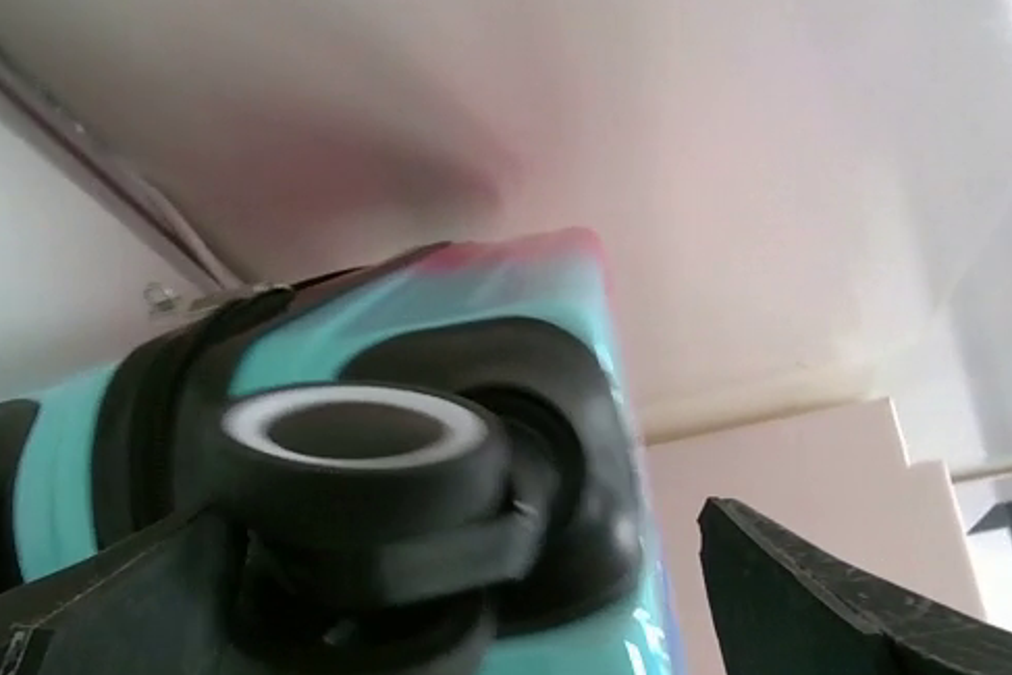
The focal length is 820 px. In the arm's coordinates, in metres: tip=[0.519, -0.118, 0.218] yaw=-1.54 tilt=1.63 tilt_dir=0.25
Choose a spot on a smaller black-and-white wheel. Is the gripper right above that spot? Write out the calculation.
Smaller black-and-white wheel: at (323, 464)
Where the gripper would land: left of the picture
Error right in the picture ≈ -0.026 m (measured in the arm's xy plane; from this camera angle, the point appears right of the landing spot)
Error up in the picture ≈ -0.012 m
Picture right, in the arm's axes = (cos(yaw), sin(yaw)) = (cos(-1.54), sin(-1.54)) = (0.031, -1.000)
Picture up, in the arm's axes = (-sin(yaw), cos(yaw)) = (1.000, 0.031)
Move = error right * picture right + error up * picture up = -0.026 * (0.031, -1.000) + (-0.012) * (1.000, 0.031) = (-0.013, 0.026) m
Goal = tip + move = (0.519, -0.118) + (-0.013, 0.026) = (0.506, -0.092) m
Distance to move = sqrt((-0.013)^2 + 0.026^2) = 0.029 m
Lined up (within 0.02 m)? 0.029 >= 0.02, so no
